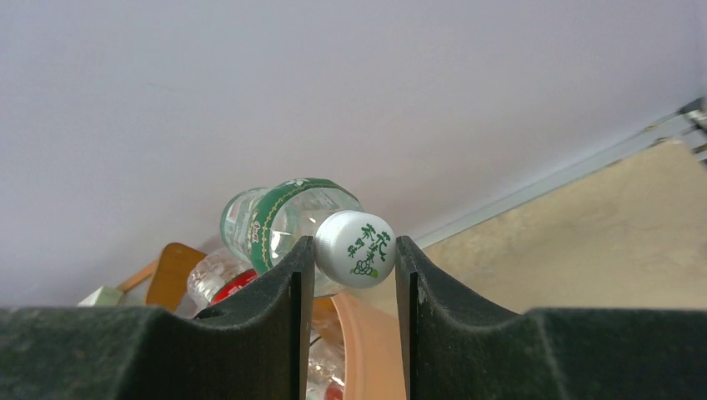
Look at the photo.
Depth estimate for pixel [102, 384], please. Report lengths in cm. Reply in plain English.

Seen from the camera, pixel [102, 384] lies at a depth of 3.1 cm.

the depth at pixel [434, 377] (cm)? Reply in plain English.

From the viewpoint of this photo, pixel [434, 377] is 7.3 cm away.

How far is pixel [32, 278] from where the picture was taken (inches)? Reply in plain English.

Pixel [32, 278] has a depth from the camera of 25.8 in.

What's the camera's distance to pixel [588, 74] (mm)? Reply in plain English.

In this image, the depth of pixel [588, 74] is roughly 395 mm.

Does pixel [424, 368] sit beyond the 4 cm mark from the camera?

Yes.

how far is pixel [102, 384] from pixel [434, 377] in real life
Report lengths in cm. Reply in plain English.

Straight-line distance, pixel [434, 377] to pixel [102, 384]: 6.0 cm.

